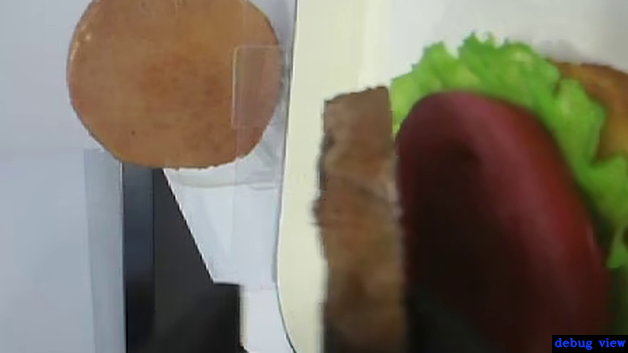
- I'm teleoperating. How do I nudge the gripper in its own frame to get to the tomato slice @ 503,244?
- right: 1.4 inches / up: 0.3 inches / forward: 0.6 inches
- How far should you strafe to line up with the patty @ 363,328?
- right: 0.2 inches
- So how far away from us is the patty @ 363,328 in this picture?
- about 4.1 inches
